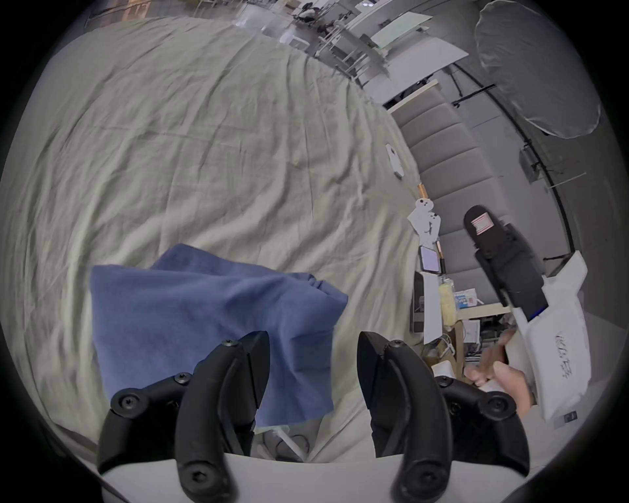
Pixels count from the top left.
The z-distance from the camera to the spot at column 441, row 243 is twenty-six inches.
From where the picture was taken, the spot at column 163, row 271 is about six inches away.
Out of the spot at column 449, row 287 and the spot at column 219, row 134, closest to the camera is the spot at column 219, row 134.
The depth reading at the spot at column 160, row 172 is six inches.
